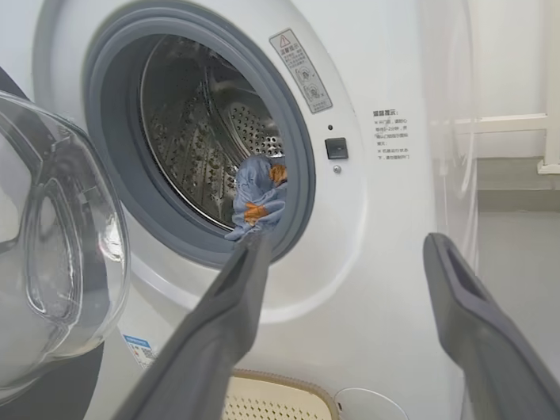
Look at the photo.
I want to know how far the point at (93,43) is from the camera.
495 millimetres.

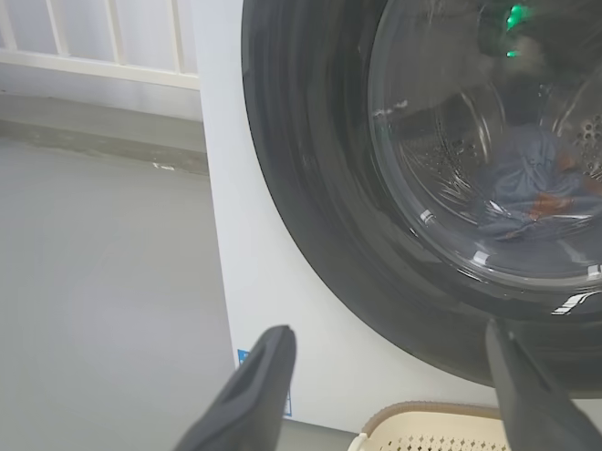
I want to know how far the washing machine at (222,119) is from the camera.
447 millimetres.

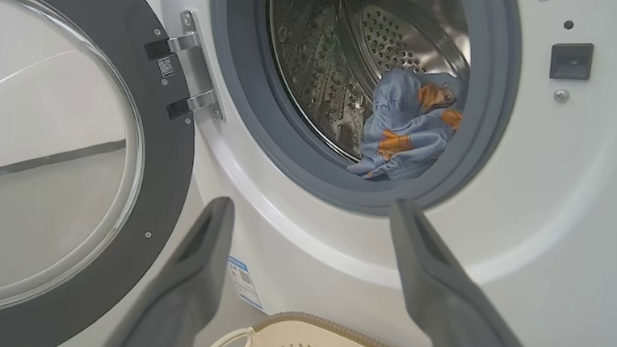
I want to know how far the grey gasket at (237,58) is from the camera.
477 millimetres.

